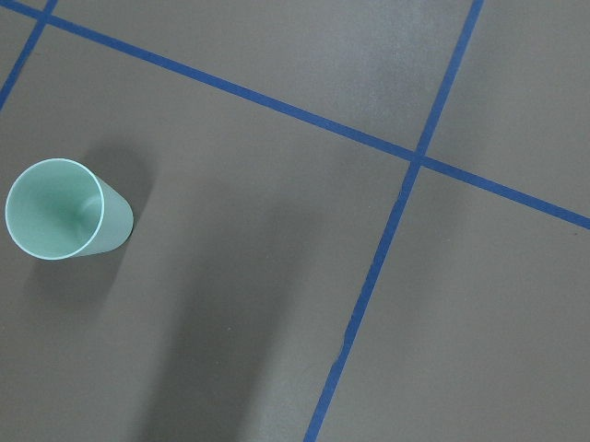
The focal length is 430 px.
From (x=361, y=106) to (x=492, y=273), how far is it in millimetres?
201

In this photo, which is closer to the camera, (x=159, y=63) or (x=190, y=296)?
(x=190, y=296)

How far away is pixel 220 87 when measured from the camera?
1.381ft

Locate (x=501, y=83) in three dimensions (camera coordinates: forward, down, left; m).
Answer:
(0.418, -0.134, -0.202)

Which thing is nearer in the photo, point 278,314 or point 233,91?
point 278,314

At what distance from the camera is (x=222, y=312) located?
0.394m

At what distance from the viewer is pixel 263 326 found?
39.2cm

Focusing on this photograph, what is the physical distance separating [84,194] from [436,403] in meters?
0.374

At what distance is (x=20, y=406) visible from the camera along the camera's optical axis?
38.5 centimetres

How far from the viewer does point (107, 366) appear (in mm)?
388

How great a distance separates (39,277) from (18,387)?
100mm

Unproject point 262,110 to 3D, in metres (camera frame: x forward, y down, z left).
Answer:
(0.417, -0.107, 0.032)

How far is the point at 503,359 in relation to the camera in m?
0.384

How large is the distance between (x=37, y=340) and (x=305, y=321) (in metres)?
0.249

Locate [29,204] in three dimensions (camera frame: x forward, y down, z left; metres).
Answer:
(0.349, -0.012, 0.218)

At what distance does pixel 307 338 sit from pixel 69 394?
22.2 centimetres

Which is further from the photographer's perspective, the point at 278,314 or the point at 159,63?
the point at 159,63

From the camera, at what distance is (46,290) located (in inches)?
15.67

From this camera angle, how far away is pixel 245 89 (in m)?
0.420

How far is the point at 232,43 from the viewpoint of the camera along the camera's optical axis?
1.400ft

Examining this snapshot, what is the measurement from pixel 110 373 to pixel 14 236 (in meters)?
0.150
